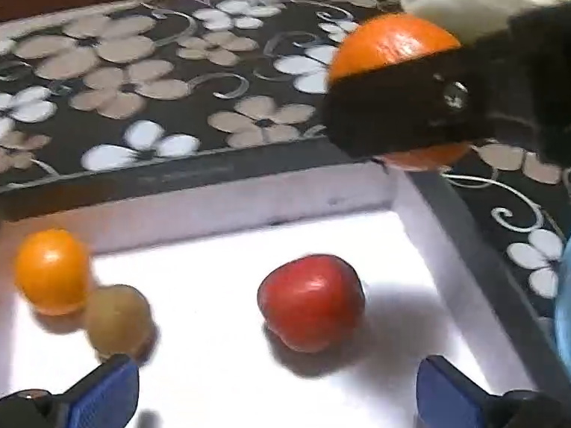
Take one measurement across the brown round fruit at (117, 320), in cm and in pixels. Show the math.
Actual size ≈ 2.4 cm
Edges: (83, 322), (152, 319)
Size in pixels = √((152 − 83)² + (322 − 319)²) = 69 px
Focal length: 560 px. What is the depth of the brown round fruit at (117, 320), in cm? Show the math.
Depth = focal length × actual size / size in pixels = 560 × 2.4 / 69 = 19.5 cm
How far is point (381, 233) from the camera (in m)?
0.24
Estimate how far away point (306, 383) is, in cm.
18.7
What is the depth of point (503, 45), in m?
0.08
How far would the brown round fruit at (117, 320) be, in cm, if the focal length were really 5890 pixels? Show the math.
Depth = focal length × actual size / size in pixels = 5890 × 2.4 / 69 = 204.9 cm
